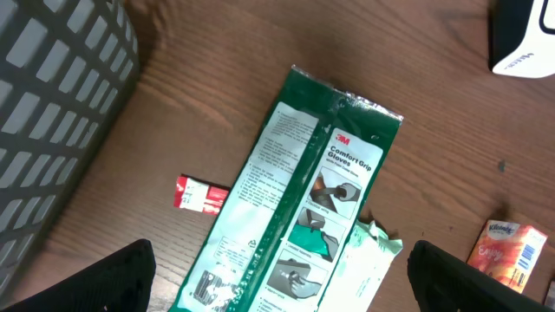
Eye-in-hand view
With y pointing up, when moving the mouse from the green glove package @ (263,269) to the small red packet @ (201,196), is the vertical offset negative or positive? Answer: positive
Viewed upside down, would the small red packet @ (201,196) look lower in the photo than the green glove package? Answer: yes
